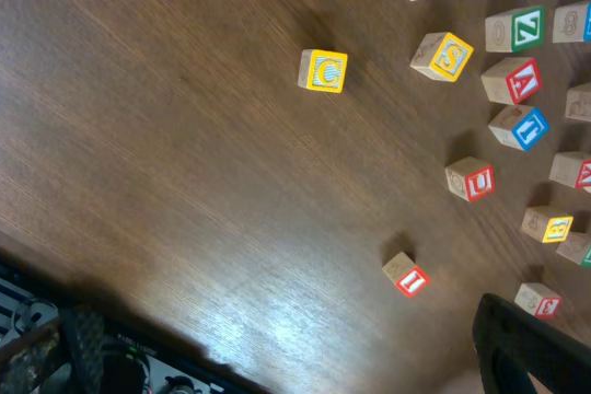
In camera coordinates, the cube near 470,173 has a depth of 34.0 cm.
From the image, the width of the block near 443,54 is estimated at 4.2 cm.
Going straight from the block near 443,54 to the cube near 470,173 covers 11.7 cm.
